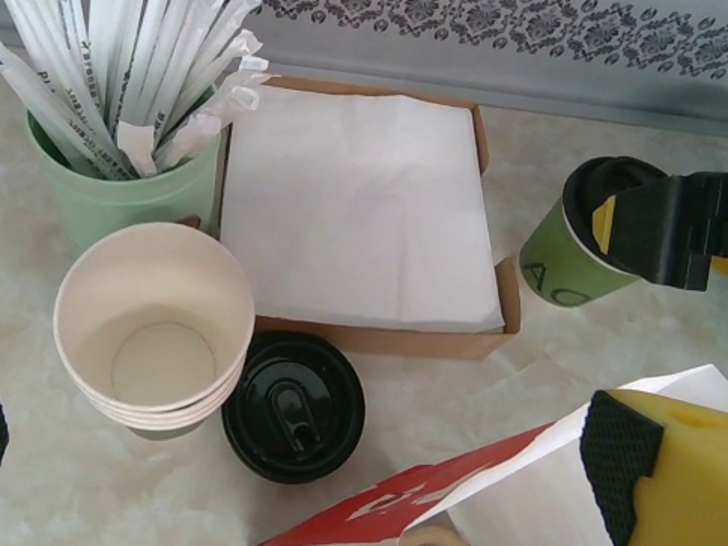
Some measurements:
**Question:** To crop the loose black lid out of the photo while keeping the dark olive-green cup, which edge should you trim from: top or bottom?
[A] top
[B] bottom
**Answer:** [B] bottom

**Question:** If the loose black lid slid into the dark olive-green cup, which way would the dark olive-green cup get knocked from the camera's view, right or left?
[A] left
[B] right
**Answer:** [B] right

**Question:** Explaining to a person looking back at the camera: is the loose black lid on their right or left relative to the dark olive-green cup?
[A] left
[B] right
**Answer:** [B] right

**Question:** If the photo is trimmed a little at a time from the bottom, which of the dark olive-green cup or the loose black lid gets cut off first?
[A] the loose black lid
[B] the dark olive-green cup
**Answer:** [A] the loose black lid

